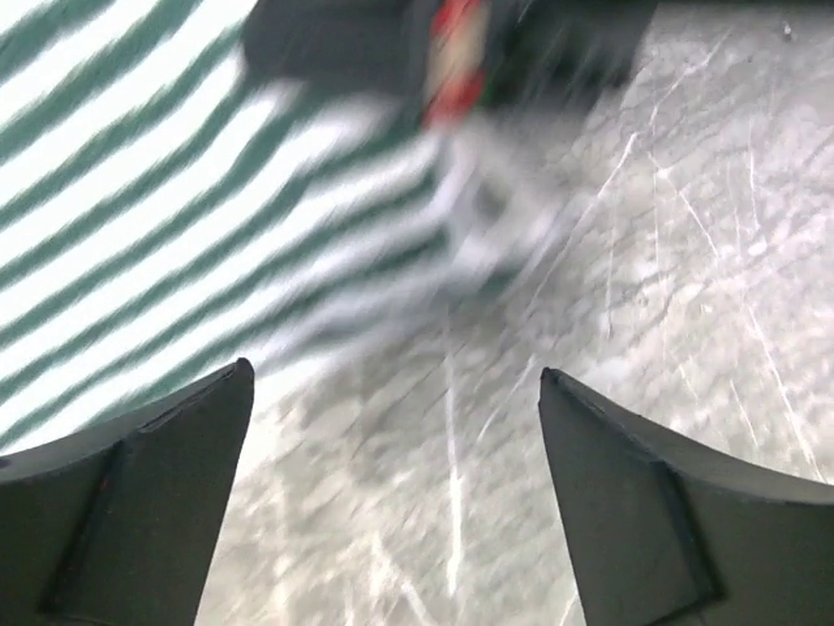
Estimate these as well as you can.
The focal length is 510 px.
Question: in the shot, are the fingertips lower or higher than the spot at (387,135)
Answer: In the shot, the fingertips appear lower than the spot at (387,135).

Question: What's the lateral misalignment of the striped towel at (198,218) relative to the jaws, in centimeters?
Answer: 8.1 cm left or so.

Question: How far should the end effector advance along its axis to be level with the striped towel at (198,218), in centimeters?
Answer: The striped towel at (198,218): 7.5 cm.

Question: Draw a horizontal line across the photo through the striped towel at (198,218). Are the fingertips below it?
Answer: Yes.

